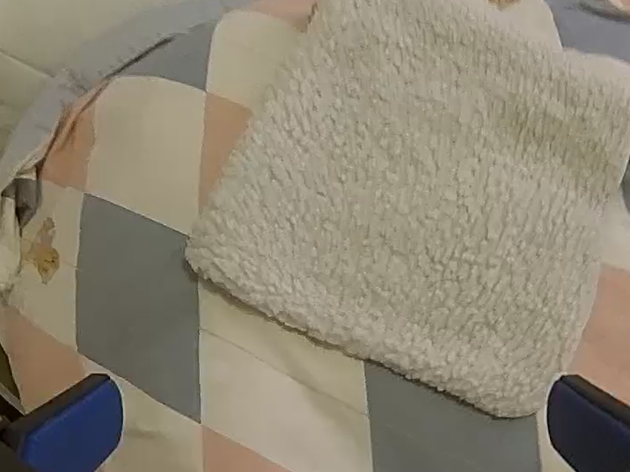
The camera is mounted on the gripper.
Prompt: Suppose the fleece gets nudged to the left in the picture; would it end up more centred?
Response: yes

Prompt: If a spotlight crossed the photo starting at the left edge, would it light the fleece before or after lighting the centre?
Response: after

